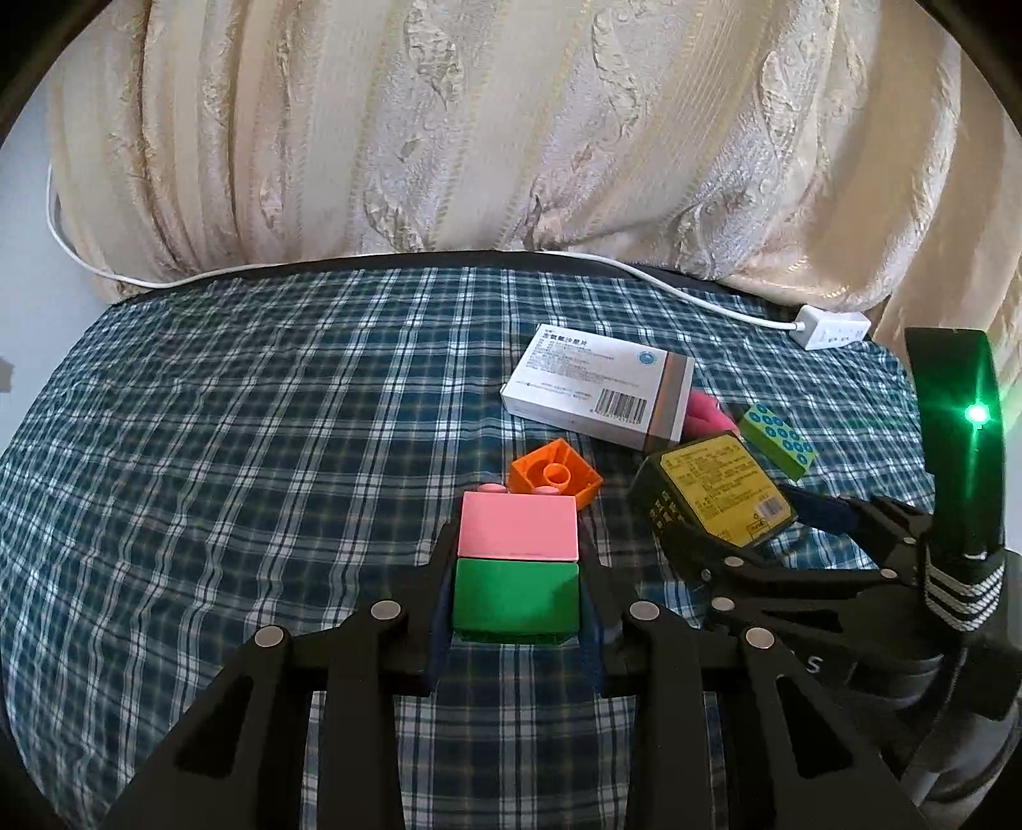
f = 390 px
### In camera depth, does carrying the orange block at <555, 465> to the pink toy at <502, 525> take it farther from the lens or closer to the lens?
Closer.

### Which is it for the green studded brick at <764, 430> to reach the pink toy at <502, 525>: farther from the camera, or closer to it?
Closer.

### So if the pink toy at <502, 525> were to go to where the yellow label at <722, 482> is, what's that move in the camera's left/right, up/down and forward/back? Report lengths in inches.
Right 4.1 in, up 0.0 in, forward 2.7 in.

### In the picture, would the pink toy at <502, 525> be moved right or left to get to the green studded brick at <764, 430>?
Right.

